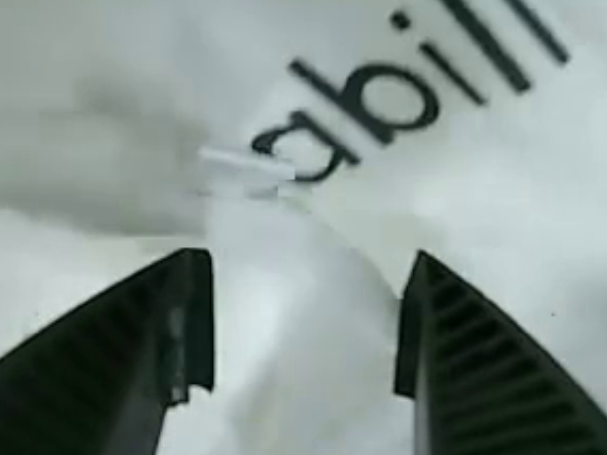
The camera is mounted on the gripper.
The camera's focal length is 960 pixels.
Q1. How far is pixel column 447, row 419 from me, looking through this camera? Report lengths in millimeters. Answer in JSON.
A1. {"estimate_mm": 101}

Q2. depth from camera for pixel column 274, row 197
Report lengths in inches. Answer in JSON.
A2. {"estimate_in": 6.4}

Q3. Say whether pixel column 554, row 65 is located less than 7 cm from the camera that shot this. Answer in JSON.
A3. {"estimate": false}

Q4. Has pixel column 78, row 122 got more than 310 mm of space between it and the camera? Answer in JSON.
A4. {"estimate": false}

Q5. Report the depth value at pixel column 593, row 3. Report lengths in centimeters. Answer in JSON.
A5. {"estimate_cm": 15.5}

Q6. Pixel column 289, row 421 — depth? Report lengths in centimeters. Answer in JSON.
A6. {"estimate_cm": 18.4}

